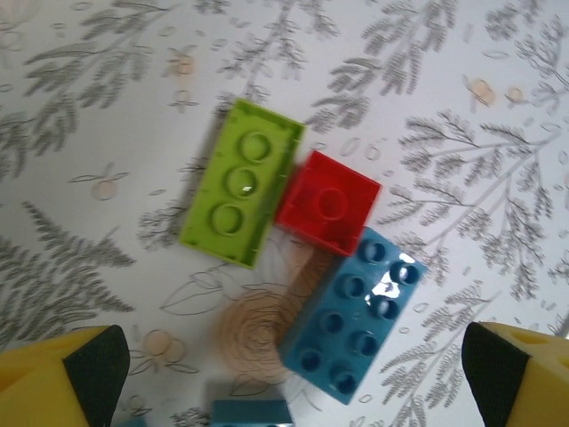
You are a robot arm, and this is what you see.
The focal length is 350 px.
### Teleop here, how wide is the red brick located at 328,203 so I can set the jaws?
To grasp the red brick located at 328,203, the gripper must open about 1.3 inches.

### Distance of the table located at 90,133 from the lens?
From the lens, the table located at 90,133 is about 5.7 inches away.

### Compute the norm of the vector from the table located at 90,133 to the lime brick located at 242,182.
The table located at 90,133 and the lime brick located at 242,182 are 2.7 inches apart.

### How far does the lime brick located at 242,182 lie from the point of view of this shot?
From the lens, the lime brick located at 242,182 is about 5.6 inches away.

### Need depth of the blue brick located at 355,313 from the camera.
The image puts the blue brick located at 355,313 at a depth of 5.3 inches.

